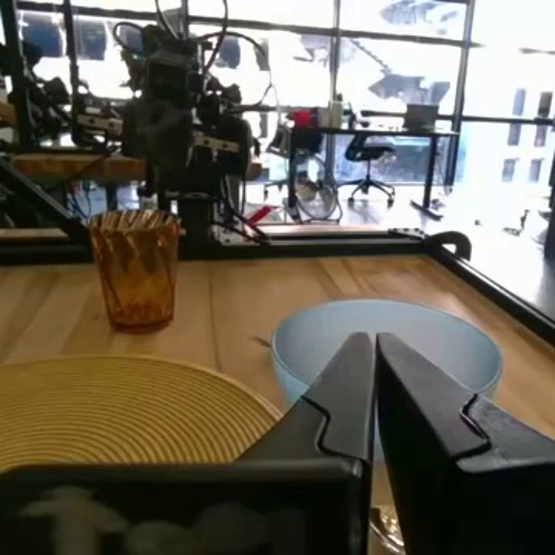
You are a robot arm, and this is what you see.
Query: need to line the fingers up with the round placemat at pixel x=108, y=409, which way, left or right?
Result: Left.
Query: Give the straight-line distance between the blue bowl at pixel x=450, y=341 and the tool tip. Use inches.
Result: 12.9 in.
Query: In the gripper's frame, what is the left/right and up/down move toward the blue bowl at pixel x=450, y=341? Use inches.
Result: 3.4 in right; 5.7 in down.
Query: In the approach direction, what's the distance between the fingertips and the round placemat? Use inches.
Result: 9.1 in.
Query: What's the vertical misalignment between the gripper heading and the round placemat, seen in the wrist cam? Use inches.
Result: 7.0 in down.
